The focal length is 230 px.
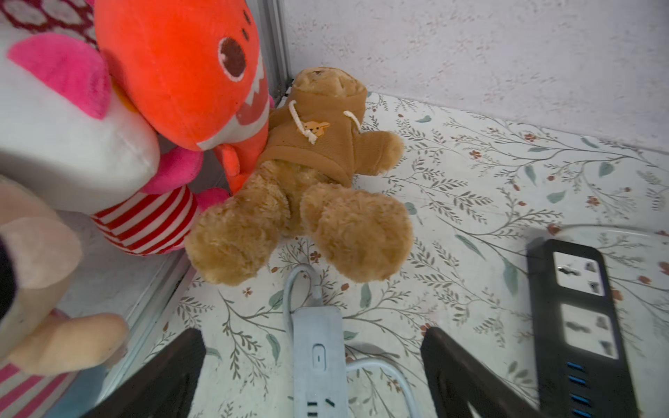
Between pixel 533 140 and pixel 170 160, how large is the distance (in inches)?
18.00

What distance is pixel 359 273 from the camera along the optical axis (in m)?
0.163

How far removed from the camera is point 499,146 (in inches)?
13.22

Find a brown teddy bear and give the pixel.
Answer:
[307,187]

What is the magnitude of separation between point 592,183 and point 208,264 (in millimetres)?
454

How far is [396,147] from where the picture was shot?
0.876ft

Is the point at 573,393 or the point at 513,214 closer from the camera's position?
the point at 573,393

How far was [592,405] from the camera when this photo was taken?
187mm

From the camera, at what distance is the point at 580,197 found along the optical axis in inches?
11.46

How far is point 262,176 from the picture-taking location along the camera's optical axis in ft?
0.753

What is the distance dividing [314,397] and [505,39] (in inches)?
17.85

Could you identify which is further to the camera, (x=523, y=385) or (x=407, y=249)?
(x=523, y=385)

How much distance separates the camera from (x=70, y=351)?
12.7 centimetres

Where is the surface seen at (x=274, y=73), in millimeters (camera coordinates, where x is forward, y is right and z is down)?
(440, -82, -235)

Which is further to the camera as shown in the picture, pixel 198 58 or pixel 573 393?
pixel 573 393

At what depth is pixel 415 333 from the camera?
0.771ft

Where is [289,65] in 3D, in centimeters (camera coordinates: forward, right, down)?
(45.4, -5.6, -25.8)

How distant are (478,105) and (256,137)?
37.4 centimetres

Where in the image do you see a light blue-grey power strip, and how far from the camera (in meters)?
(318, 362), 0.190 meters
